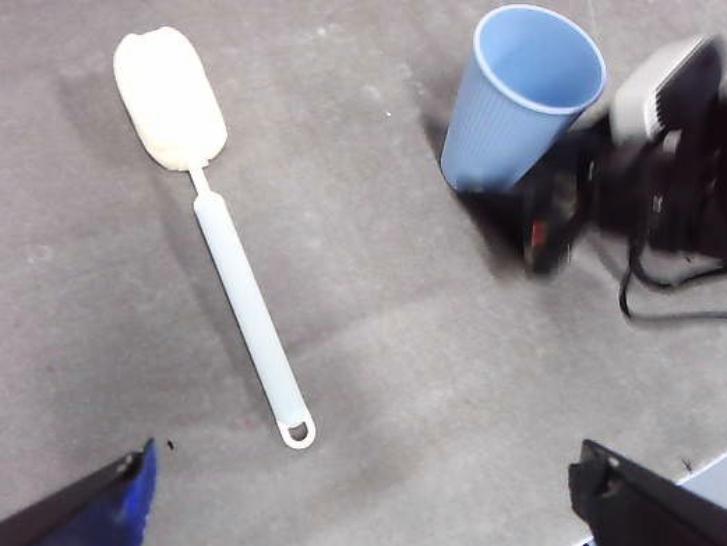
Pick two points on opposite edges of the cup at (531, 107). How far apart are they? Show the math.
Actual size: about 7.2 cm
Edge pixels: (459, 88), (575, 120)
Apparent size = sqrt((575 - 459)^2 + (120 - 88)^2) = 120 px
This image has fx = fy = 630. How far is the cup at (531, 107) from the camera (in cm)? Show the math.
Distance from the camera = focal length * actual size / apparent size = 630 * 7.2 / 120 = 37.8 cm
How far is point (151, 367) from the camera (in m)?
0.362
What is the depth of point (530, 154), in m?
0.404
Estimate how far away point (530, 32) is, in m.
0.405
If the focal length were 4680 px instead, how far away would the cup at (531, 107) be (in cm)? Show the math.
Distance from the camera = focal length * actual size / apparent size = 4680 * 7.2 / 120 = 280.8 cm
